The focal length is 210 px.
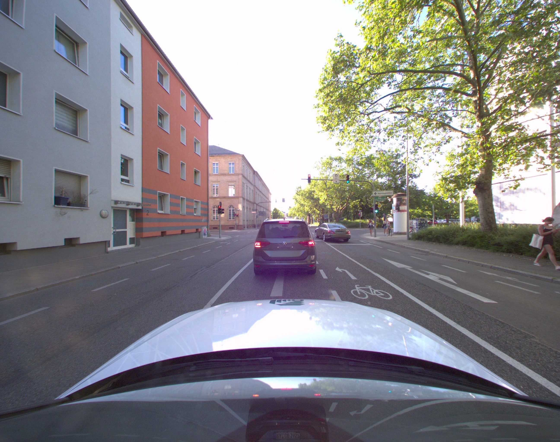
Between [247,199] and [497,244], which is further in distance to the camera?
[247,199]

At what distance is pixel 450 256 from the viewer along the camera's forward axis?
9.14m

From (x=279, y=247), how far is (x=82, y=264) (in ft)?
24.1

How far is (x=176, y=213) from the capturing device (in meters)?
15.4

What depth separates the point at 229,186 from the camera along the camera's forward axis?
127 feet

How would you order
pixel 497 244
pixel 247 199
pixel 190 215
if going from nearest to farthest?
pixel 497 244 < pixel 190 215 < pixel 247 199

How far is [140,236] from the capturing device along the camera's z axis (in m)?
11.9

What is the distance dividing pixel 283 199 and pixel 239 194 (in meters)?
8.76

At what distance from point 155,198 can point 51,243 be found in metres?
6.13

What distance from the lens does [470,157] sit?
9.84 meters

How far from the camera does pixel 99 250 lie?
9370 millimetres

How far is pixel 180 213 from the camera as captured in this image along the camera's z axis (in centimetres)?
1591

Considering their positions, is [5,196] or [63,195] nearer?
[5,196]

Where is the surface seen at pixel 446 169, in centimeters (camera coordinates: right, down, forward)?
(1235, -377, 1595)

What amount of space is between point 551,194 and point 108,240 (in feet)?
88.8

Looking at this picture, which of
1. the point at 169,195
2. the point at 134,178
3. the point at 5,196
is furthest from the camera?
the point at 169,195

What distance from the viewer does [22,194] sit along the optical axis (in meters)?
6.62

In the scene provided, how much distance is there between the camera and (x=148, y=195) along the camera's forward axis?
40.7ft

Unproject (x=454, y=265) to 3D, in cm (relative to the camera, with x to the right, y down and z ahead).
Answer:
(603, 159, 744)

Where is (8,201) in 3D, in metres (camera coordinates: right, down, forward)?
(-8.55, -0.57, 6.50)

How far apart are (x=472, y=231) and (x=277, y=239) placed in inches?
430

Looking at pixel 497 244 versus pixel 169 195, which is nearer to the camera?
pixel 497 244

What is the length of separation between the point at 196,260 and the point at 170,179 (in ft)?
28.6
